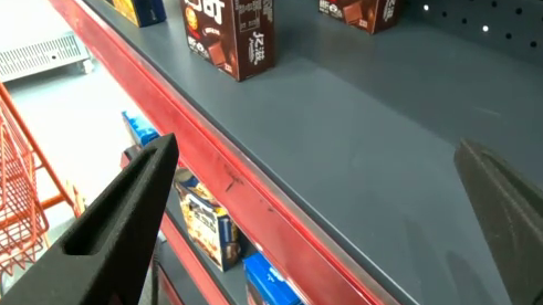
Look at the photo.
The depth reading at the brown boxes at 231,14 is 309 mm.
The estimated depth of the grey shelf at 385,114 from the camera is 302 mm.
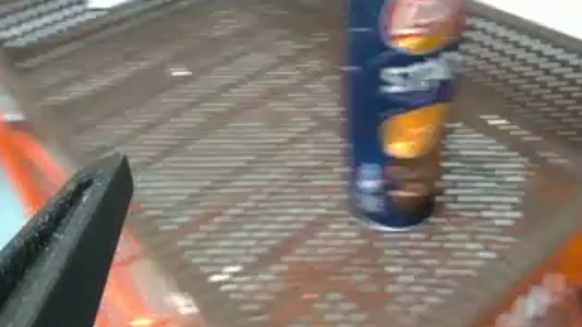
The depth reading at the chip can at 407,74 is 335 mm.
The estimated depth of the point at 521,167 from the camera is 462 mm.
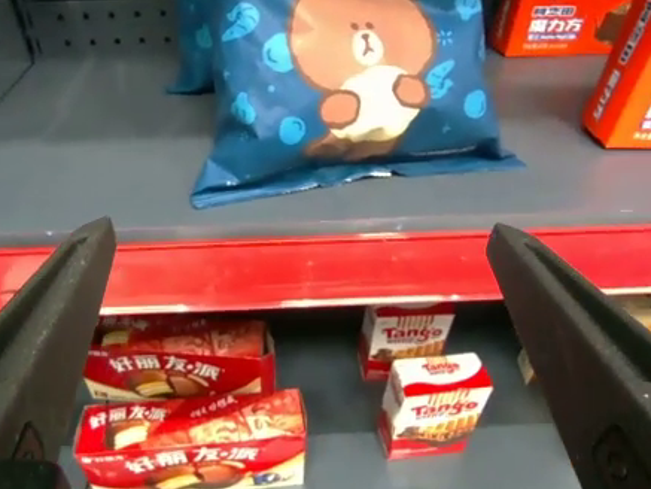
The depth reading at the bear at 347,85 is 292 mm.
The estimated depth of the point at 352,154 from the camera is 311 mm.
